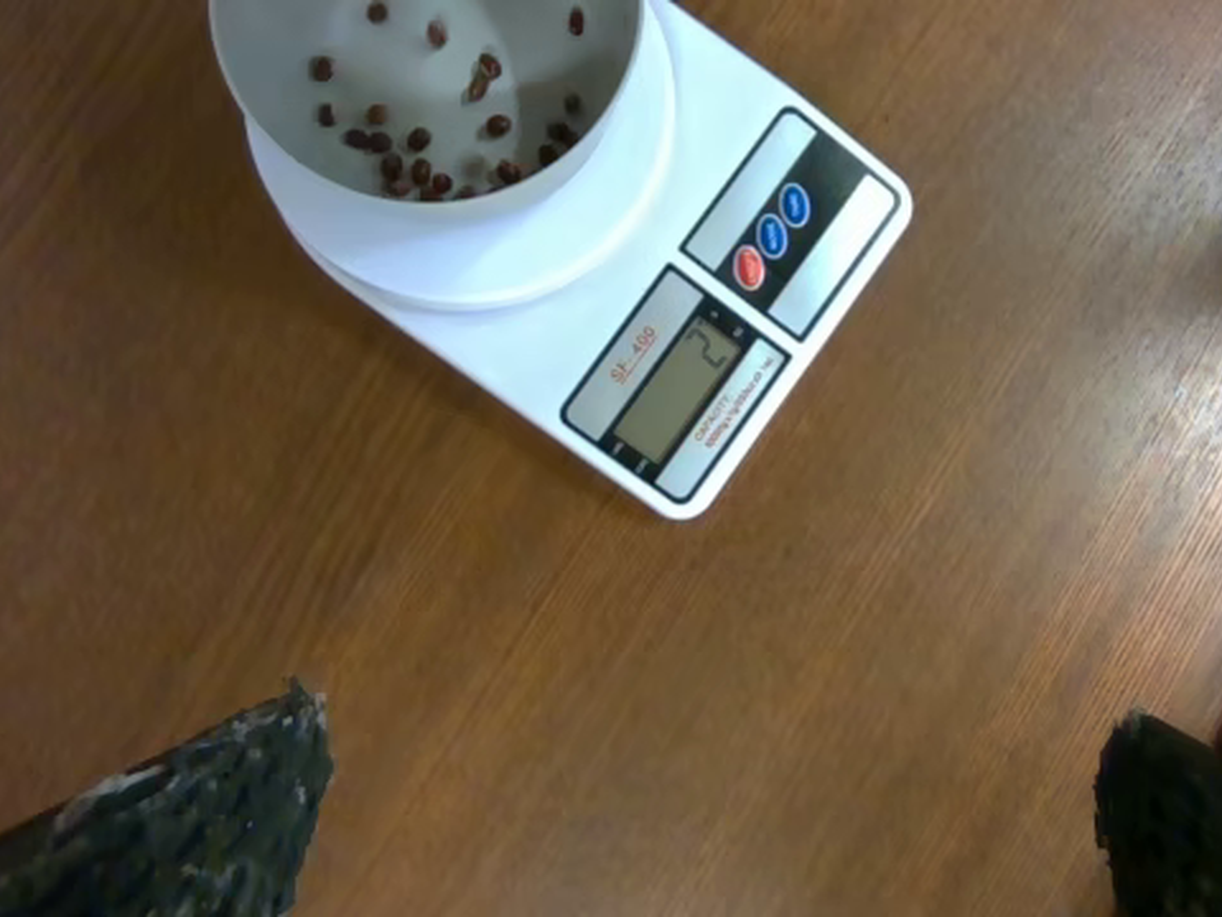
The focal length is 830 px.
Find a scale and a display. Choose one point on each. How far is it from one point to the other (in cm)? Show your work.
Scale: pixel (637, 306), depth: about 29.3 cm
Display: pixel (706, 352), depth: about 29.8 cm
Difference across the image: about 2.9 cm
Depth difference = 29.8 - 29.3 = 0.5 cm
Distance = sqrt(difference across the image^2 + depth difference^2) = sqrt(2.9^2 + 0.5^2) = 2.9 cm
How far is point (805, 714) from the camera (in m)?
0.311
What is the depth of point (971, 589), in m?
0.318
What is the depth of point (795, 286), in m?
0.303
